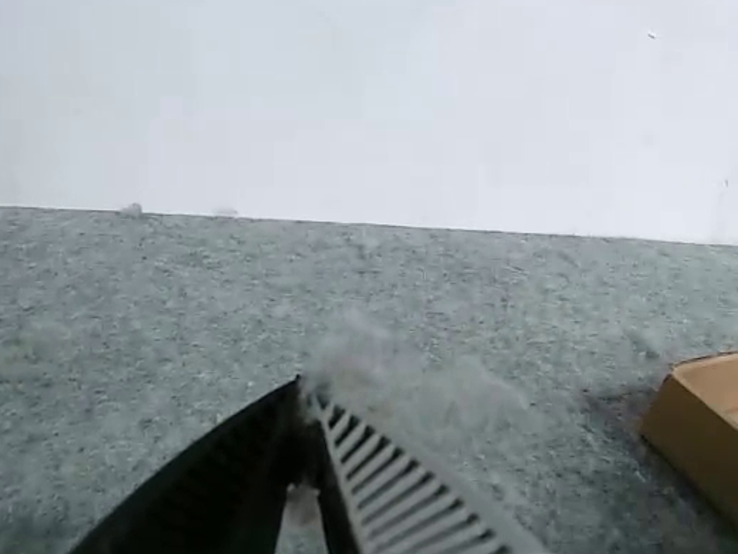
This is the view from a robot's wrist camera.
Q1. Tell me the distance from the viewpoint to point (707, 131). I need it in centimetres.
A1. 48.7 cm

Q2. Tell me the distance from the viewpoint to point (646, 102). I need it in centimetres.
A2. 46.4 cm

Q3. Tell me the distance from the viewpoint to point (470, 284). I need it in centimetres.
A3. 41.1 cm

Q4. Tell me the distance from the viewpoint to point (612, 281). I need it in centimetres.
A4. 44.8 cm

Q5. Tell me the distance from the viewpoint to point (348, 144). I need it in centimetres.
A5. 43.4 cm

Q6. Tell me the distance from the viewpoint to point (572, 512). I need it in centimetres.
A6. 26.1 cm

